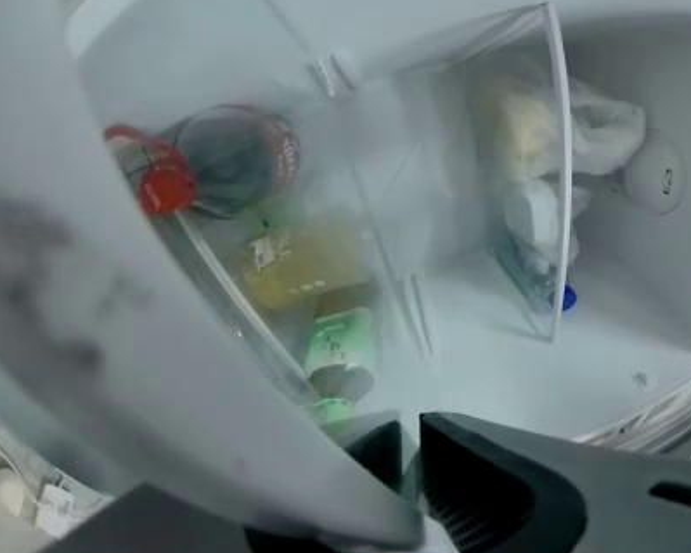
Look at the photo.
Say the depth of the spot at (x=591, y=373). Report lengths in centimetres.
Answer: 23.2 cm
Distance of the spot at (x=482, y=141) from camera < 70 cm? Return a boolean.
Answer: true
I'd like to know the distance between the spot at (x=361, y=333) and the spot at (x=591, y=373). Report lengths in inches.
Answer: 13.0 in
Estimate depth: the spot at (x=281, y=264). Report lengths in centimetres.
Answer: 30.4 cm
